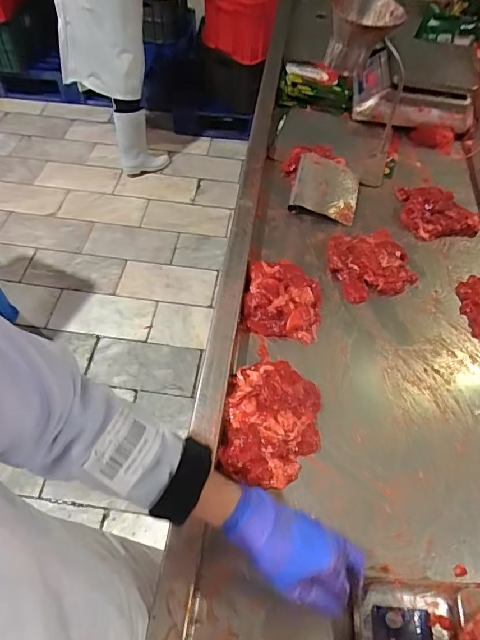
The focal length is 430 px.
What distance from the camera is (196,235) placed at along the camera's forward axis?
6.419 feet

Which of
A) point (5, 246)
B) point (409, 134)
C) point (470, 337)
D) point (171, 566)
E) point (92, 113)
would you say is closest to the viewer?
point (171, 566)

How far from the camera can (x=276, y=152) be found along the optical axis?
3.218 feet

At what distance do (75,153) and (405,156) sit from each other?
191.2 cm

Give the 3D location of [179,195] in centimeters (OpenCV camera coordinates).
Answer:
(-29.9, -61.3, 216.0)

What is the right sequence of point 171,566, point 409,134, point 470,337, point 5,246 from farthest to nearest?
point 5,246
point 409,134
point 470,337
point 171,566

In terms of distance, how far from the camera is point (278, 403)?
59.8 centimetres

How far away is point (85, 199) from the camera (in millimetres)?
2151

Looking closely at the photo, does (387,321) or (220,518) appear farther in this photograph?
(387,321)

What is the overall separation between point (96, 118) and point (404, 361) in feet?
8.119

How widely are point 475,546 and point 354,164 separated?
762 millimetres

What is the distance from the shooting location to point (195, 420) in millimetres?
568

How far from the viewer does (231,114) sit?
242.6cm

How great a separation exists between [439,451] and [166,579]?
1.351ft

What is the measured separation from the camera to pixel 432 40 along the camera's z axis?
112.9 centimetres

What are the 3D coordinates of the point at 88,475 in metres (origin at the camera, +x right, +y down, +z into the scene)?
(-0.133, 0.137, 0.372)

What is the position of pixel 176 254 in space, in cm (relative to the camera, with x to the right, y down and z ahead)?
(-27.8, -28.5, 189.3)

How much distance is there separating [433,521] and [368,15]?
876mm

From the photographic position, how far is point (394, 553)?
52.7 centimetres

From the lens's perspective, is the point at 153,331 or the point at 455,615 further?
the point at 153,331

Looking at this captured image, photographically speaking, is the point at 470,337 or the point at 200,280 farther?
the point at 200,280

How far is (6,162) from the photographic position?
7.690 ft

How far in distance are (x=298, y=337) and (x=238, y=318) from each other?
0.334ft
